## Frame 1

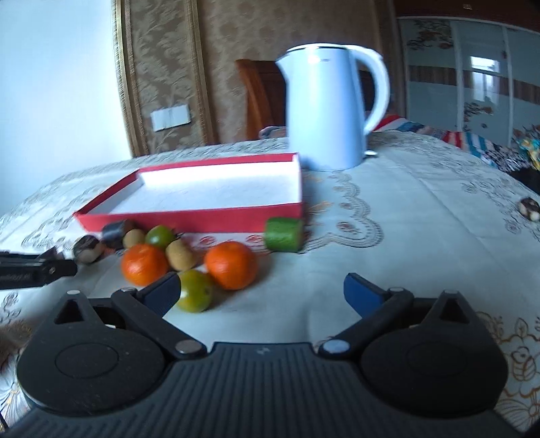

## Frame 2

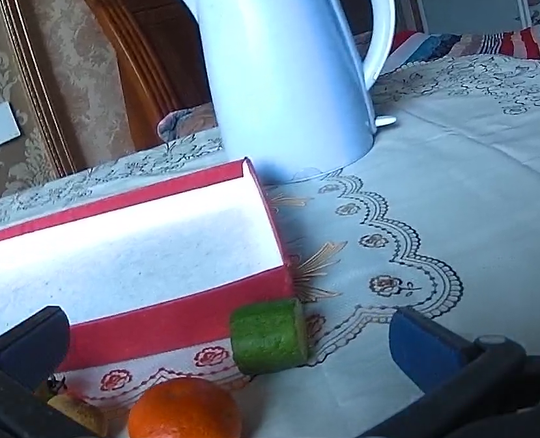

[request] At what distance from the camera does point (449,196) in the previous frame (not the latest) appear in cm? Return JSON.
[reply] {"answer_cm": 29.7}
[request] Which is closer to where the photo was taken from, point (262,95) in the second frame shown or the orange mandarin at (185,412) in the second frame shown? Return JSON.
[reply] {"answer": "orange mandarin at (185,412) in the second frame shown"}
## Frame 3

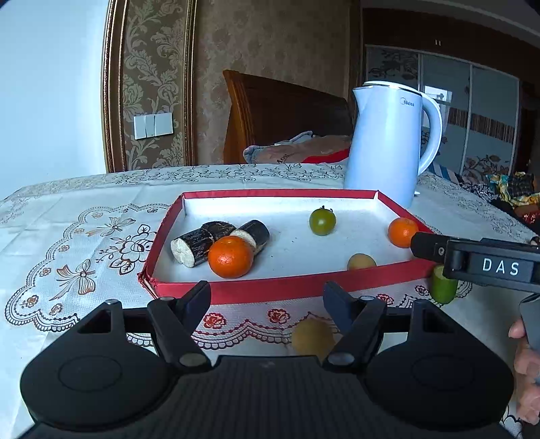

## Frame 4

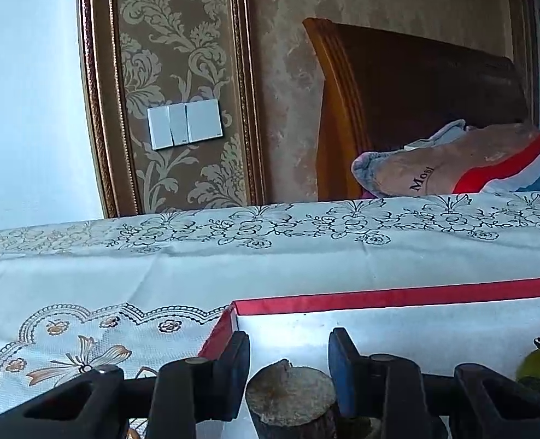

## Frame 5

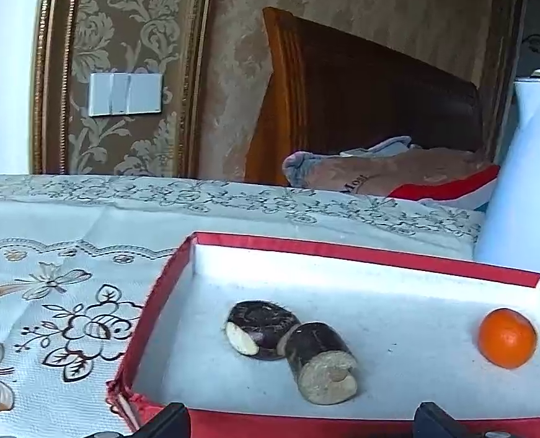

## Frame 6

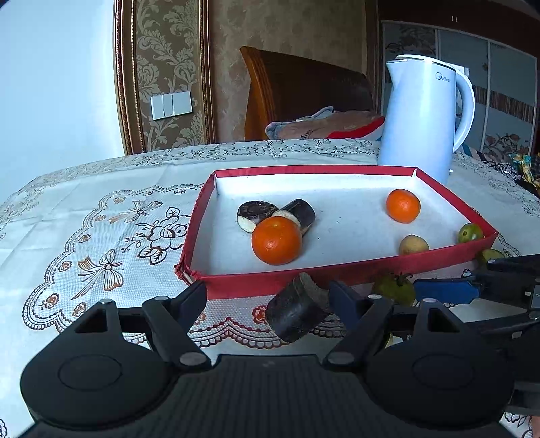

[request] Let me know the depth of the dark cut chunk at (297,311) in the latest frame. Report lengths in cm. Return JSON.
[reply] {"answer_cm": 13.2}
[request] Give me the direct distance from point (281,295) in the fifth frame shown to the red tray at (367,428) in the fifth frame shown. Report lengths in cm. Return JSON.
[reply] {"answer_cm": 16.9}
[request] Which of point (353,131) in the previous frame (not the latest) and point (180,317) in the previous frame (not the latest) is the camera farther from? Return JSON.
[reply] {"answer": "point (353,131) in the previous frame (not the latest)"}
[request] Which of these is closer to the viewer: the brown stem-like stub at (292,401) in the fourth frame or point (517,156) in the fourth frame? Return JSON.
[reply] {"answer": "brown stem-like stub at (292,401) in the fourth frame"}
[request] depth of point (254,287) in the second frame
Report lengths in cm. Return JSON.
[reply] {"answer_cm": 23.9}
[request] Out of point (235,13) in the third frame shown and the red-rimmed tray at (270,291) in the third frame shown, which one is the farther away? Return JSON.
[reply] {"answer": "point (235,13) in the third frame shown"}
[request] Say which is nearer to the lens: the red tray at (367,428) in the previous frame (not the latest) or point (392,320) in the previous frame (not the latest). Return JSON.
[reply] {"answer": "red tray at (367,428) in the previous frame (not the latest)"}
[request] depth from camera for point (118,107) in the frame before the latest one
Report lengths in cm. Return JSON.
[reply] {"answer_cm": 93.7}
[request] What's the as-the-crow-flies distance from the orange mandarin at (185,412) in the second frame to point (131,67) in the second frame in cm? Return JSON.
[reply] {"answer_cm": 120.7}
